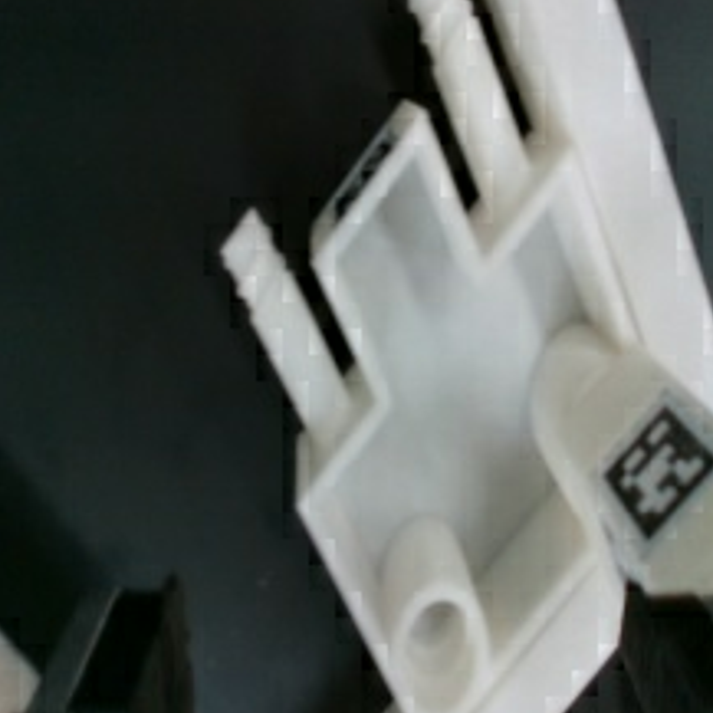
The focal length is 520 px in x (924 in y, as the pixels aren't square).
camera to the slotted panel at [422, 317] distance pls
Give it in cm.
17.9
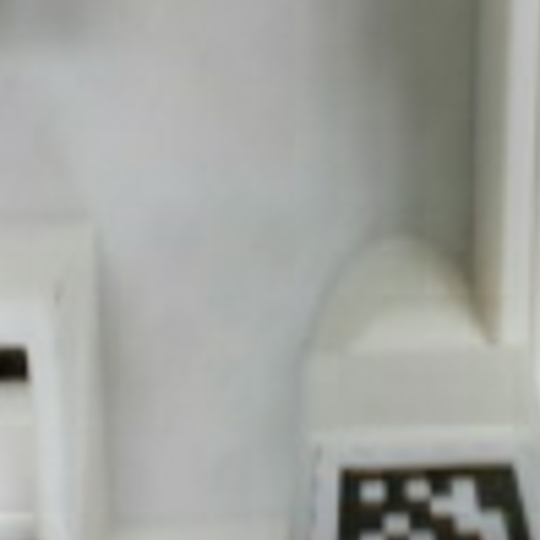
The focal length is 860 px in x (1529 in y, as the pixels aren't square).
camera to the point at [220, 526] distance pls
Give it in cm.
15.7
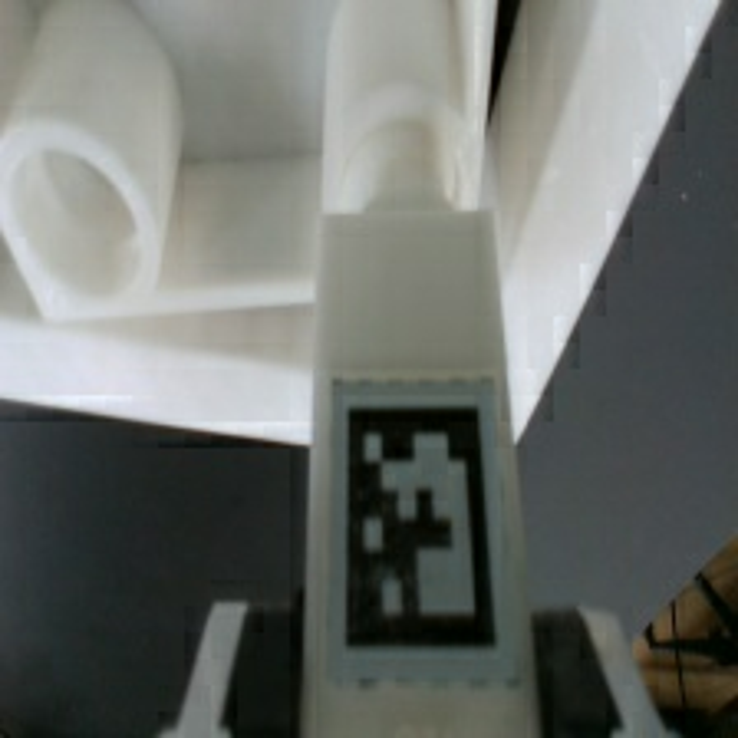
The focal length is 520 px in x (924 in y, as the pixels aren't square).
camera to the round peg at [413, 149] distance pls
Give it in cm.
10.4
